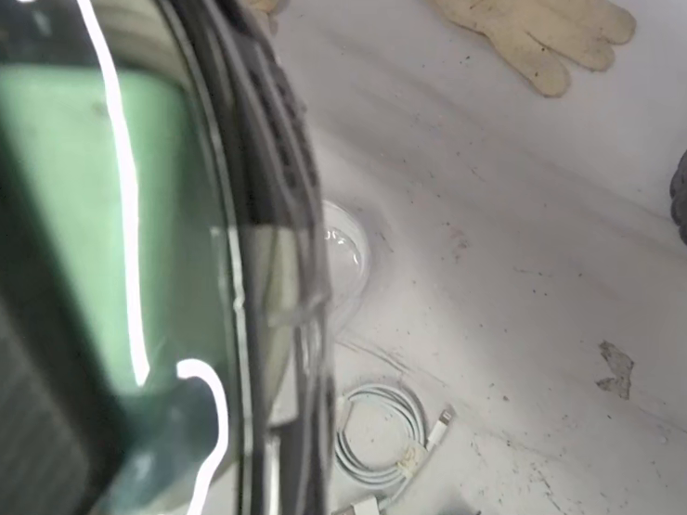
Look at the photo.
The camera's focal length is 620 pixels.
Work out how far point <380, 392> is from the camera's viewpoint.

Roughly 0.372 m.

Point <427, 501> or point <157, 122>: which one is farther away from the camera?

Point <427, 501>.

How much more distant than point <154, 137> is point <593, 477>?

Roughly 0.303 m.

